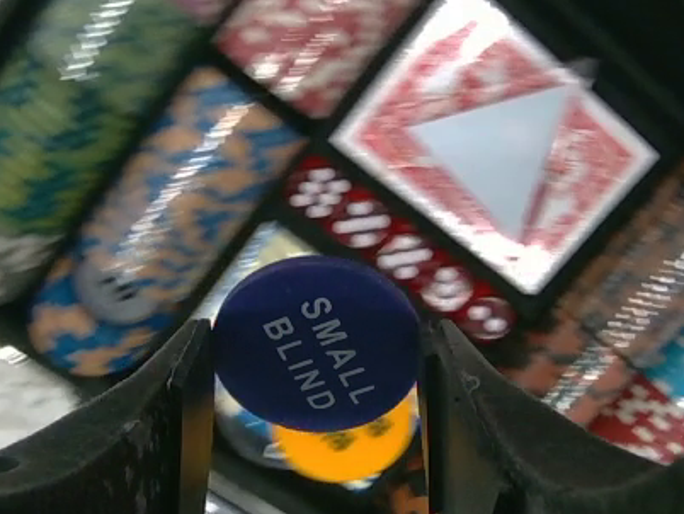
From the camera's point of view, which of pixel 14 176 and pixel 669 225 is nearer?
pixel 14 176

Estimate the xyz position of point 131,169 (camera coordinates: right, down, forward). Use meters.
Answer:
(-0.063, -0.027, 0.203)

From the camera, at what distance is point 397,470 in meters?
0.252

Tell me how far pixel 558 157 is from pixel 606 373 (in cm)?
7.5

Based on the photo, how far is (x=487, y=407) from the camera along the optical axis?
9.3 cm

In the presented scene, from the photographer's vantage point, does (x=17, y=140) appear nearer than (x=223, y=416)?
No

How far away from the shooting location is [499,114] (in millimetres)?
212

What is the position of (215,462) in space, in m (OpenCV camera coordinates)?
(-0.023, 0.037, 0.120)

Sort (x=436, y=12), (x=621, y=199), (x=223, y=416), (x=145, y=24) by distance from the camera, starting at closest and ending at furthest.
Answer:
(x=223, y=416) < (x=145, y=24) < (x=436, y=12) < (x=621, y=199)

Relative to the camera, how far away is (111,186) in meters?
0.208

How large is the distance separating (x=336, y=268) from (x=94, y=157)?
0.330ft

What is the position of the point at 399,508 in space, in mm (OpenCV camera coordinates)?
(21, 93, 248)

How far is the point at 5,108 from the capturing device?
0.624 feet

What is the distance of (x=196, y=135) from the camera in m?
0.194

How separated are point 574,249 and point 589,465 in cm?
17.5

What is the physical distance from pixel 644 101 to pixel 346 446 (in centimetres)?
15.2

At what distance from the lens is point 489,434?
0.083 meters

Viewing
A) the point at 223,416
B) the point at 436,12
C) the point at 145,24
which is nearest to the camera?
the point at 223,416

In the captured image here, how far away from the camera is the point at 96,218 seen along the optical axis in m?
0.207

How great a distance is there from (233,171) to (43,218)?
60 millimetres

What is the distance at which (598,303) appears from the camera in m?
0.224

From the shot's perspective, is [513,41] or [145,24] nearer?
[145,24]

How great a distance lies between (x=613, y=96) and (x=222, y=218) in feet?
0.437
